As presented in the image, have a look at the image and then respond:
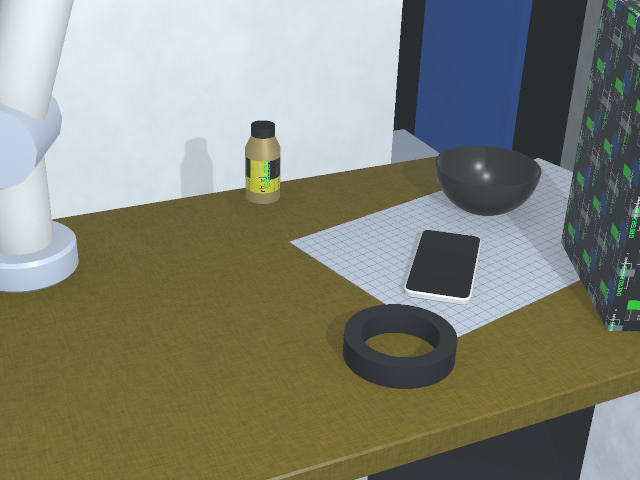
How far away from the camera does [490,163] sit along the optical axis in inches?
48.53

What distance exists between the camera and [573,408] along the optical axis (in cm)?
87.4

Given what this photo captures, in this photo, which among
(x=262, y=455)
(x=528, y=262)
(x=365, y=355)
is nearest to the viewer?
(x=262, y=455)

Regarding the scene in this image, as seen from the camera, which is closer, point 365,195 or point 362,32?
point 365,195

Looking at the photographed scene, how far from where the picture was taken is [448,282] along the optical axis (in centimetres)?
100.9

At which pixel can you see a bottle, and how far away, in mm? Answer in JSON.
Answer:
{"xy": [262, 164], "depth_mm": 1160}

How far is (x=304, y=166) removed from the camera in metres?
1.562

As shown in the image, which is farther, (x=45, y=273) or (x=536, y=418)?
(x=45, y=273)

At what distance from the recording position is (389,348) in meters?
0.910

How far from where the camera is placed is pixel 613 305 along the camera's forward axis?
934 millimetres

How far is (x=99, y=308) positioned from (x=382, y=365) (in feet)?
1.007

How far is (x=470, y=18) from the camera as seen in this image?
2961mm

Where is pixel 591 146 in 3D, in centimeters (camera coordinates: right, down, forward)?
(29.3, -10.1, 100.9)

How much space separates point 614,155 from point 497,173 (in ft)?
0.984

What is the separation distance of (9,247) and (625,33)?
25.98 inches

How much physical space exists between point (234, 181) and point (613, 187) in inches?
28.52

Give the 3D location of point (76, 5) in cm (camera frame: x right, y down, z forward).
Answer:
(-33.5, -32.3, 128.5)

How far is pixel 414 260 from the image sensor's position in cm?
104.9
